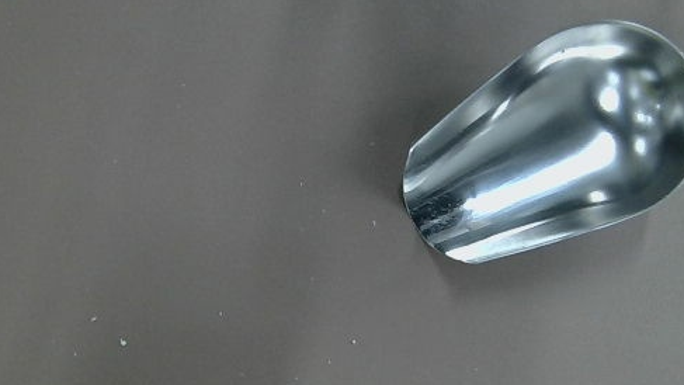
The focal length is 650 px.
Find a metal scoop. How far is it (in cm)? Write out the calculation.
Location: (576, 138)
Edge pixels: (579, 27), (641, 212)
Size in pixels = √((641 − 579)² + (212 − 27)²) = 195 px
Physical size ≈ 9.9 cm
Distance = focal length × physical size / size in pixels = 650 × 9.9 / 195 = 33.0 cm
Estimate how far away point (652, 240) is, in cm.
34.7
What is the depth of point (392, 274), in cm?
34.2
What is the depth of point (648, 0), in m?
0.360
